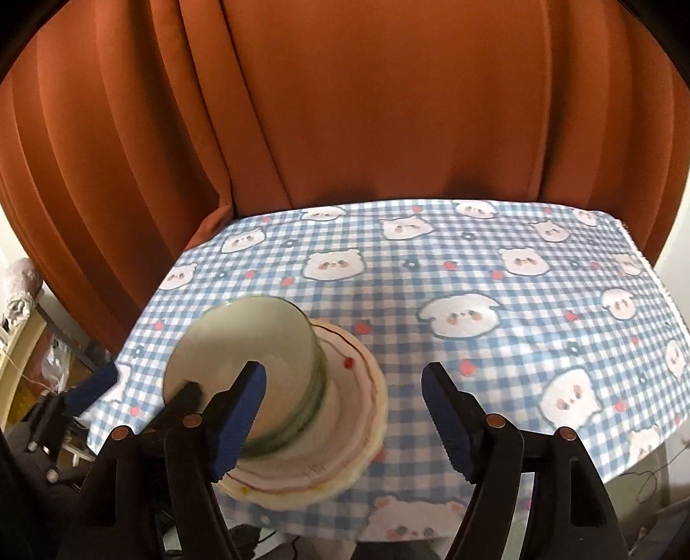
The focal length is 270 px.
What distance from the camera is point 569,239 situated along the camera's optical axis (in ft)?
1.42

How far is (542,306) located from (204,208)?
774mm

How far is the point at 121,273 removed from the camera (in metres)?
0.63

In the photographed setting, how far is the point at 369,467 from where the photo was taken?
213mm

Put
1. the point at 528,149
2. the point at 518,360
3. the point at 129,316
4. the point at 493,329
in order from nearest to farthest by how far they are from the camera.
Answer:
the point at 518,360 → the point at 493,329 → the point at 528,149 → the point at 129,316

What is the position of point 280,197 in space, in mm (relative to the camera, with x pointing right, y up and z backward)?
(-146, 190, -587)

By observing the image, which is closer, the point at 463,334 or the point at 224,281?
the point at 463,334

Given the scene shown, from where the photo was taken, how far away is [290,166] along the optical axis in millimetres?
534

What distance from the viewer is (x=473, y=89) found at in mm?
380

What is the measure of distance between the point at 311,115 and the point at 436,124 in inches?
9.63

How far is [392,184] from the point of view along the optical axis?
0.56 metres

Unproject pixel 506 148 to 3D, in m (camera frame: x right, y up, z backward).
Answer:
(0.345, 0.289, -0.452)

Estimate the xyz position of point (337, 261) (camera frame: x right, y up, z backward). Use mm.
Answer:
(-12, 31, -450)

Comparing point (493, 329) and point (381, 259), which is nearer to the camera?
point (493, 329)

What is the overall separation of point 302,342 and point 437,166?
19.70 inches

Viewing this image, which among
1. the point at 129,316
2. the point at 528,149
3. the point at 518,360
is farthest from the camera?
the point at 129,316

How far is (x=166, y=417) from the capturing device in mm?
91

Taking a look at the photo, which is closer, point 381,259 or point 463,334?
point 463,334

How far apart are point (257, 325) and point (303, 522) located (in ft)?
0.64

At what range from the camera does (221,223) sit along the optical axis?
58.4 centimetres

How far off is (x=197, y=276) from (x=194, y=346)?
332mm

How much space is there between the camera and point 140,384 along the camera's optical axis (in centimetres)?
29.9

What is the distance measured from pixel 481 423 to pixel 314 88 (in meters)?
0.54
